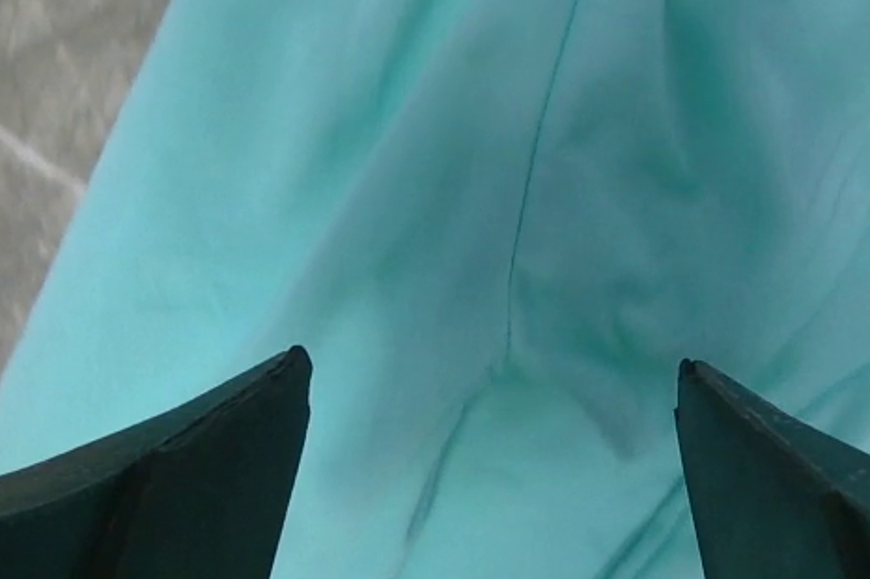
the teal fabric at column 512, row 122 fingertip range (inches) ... 2.6
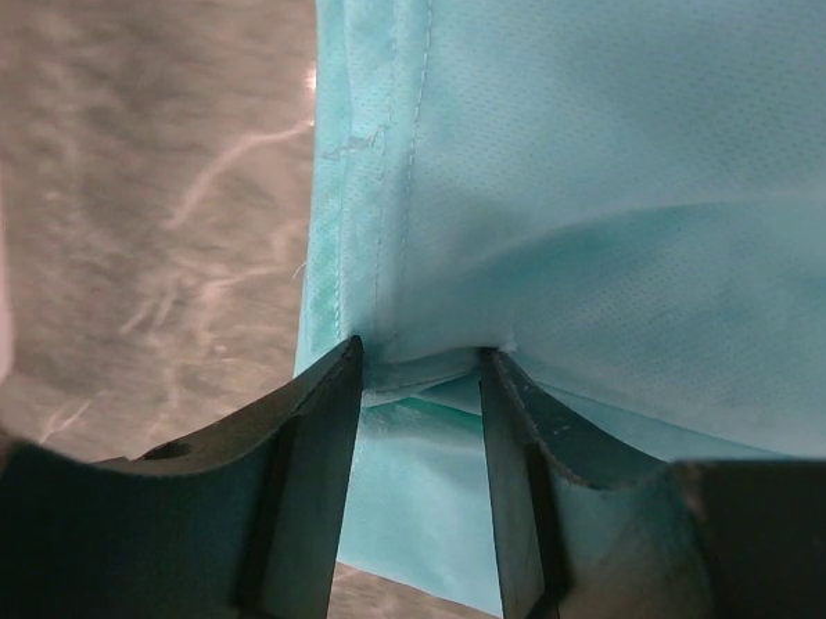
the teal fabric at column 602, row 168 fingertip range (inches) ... 2.7
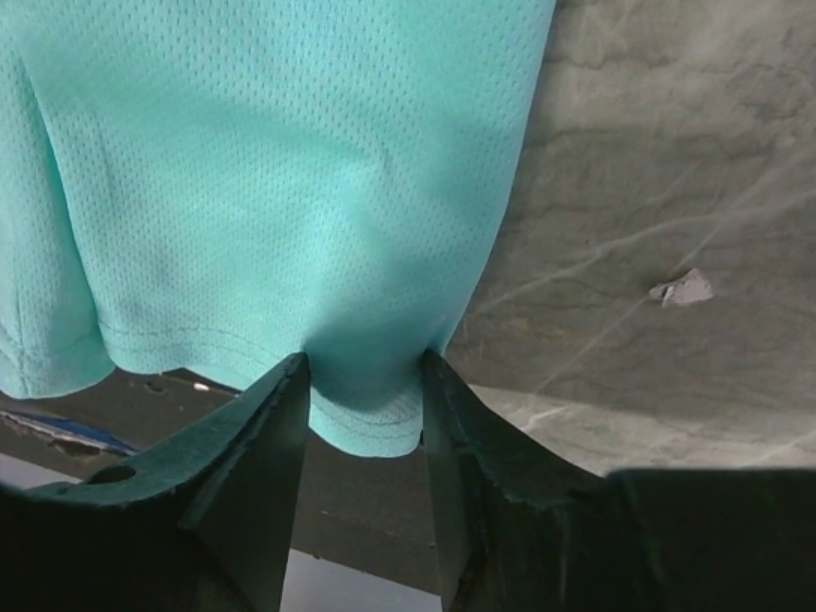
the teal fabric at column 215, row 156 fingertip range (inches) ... 2.5
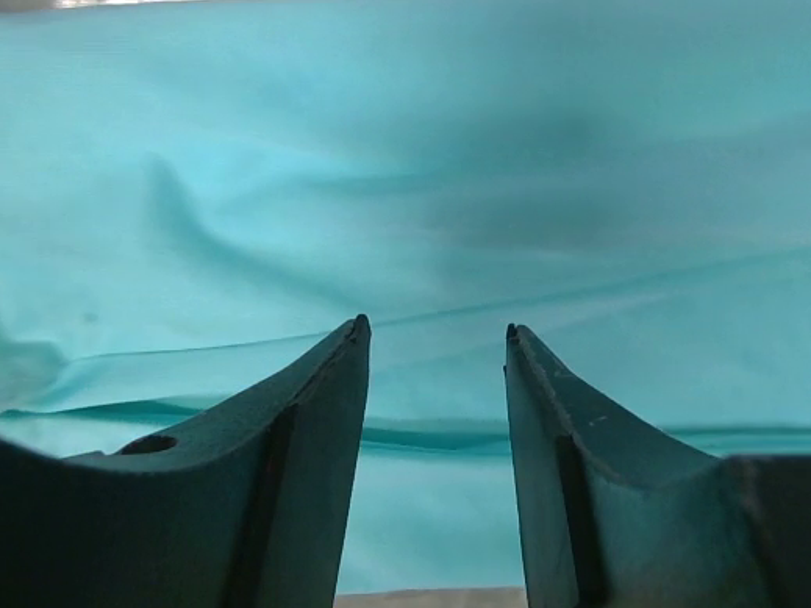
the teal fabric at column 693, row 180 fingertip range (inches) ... 4.5
